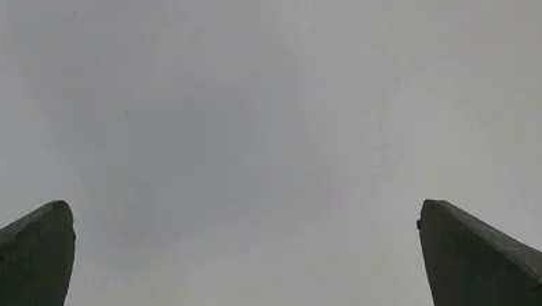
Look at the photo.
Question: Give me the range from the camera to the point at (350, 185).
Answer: Measured from the camera, the point at (350, 185) is 0.253 metres away.

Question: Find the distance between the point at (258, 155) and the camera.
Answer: The point at (258, 155) appears at a camera distance of 0.259 metres.

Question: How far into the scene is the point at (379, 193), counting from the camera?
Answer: Along the camera's viewing axis, the point at (379, 193) is 0.251 metres out.

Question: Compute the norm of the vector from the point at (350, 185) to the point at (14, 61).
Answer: The point at (350, 185) and the point at (14, 61) sit about 0.166 metres from each other.

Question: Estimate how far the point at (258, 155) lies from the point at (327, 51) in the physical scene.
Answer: The Euclidean distance from the point at (327, 51) to the point at (258, 155) measures 0.054 metres.

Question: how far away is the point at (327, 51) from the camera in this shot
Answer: The scene depth at the point at (327, 51) is 0.258 metres.

